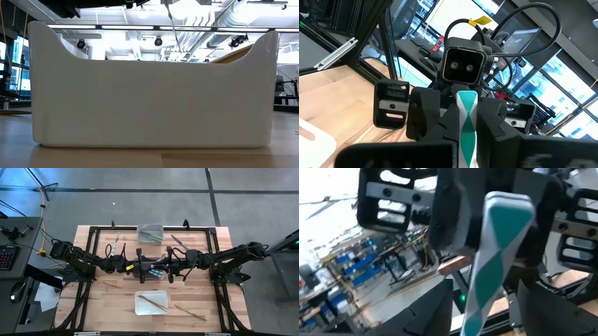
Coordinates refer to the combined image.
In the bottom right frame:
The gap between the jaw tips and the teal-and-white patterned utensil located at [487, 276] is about 3cm.
